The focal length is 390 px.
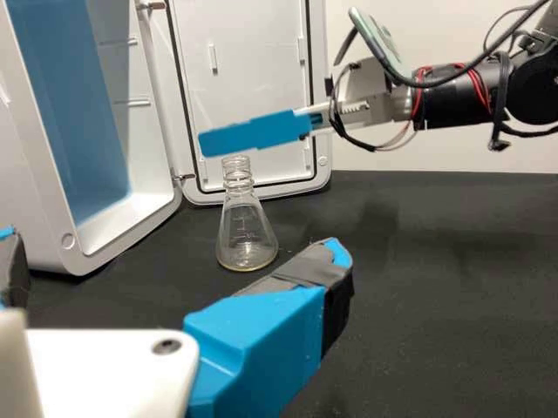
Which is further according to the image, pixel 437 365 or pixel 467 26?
pixel 467 26

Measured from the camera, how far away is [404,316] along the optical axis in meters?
0.38

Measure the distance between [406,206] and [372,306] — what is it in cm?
27.4

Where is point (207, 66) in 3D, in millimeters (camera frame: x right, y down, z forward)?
(-111, -231, 629)

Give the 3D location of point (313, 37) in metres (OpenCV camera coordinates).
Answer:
(0.058, -0.277, 0.628)

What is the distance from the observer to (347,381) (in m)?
0.31

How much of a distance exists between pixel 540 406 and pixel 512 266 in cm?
20.1

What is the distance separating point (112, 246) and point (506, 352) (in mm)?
467

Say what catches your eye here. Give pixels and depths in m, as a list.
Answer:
- open door [253, 82]: 0.647 m
- flask [247, 228]: 0.469 m

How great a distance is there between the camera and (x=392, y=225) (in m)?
0.57

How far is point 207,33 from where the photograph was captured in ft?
2.01

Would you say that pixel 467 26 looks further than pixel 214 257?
Yes

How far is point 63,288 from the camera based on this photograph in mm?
479

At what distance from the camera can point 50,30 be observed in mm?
609

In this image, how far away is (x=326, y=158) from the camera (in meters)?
0.71

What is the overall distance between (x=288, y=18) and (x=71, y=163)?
44.3cm

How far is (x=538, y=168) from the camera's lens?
2.429ft

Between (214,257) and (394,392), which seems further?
(214,257)
